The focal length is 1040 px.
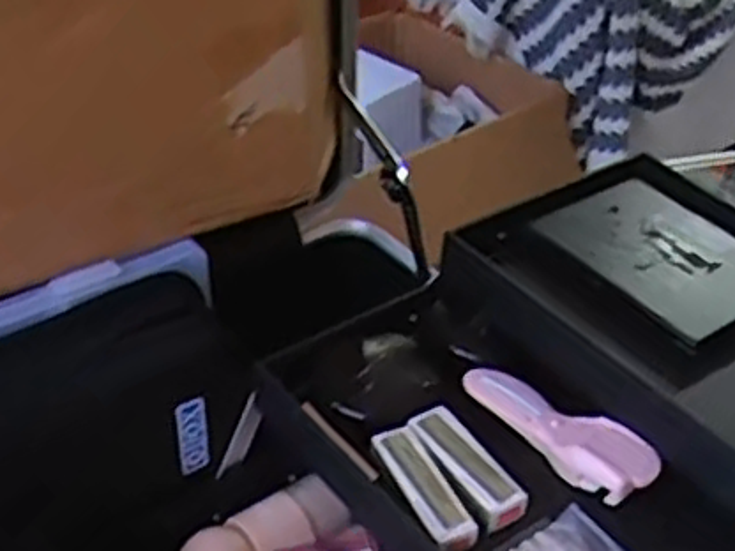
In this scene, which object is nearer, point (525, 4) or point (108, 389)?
point (108, 389)

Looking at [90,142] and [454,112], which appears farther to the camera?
[454,112]

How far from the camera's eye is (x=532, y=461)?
1.619 feet

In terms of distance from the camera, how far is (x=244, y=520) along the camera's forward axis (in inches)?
20.87

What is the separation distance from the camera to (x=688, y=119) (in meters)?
1.675

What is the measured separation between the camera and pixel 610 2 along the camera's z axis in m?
1.549

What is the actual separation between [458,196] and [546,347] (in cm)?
124.6

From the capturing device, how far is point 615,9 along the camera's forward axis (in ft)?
5.056

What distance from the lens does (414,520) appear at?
0.436 meters

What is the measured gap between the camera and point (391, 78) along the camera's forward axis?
5.178 feet

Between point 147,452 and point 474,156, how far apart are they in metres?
1.245

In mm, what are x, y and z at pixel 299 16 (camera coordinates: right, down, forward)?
(-35, -133, 535)

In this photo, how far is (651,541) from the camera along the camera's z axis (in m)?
0.474

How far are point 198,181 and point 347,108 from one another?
0.121 metres

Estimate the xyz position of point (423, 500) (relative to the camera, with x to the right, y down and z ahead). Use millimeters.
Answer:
(24, 97, 448)

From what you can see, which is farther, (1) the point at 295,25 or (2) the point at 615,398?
(1) the point at 295,25

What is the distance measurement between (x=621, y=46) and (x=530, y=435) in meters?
1.174

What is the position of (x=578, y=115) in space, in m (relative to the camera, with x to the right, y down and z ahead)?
(0.328, -0.248, 1.606)

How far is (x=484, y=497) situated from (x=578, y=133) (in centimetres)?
124.6

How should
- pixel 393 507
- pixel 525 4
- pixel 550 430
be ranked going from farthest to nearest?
pixel 525 4 > pixel 550 430 > pixel 393 507

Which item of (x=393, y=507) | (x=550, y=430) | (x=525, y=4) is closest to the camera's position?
(x=393, y=507)

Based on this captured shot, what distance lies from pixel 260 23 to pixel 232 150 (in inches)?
2.85

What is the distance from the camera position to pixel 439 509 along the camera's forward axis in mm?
443
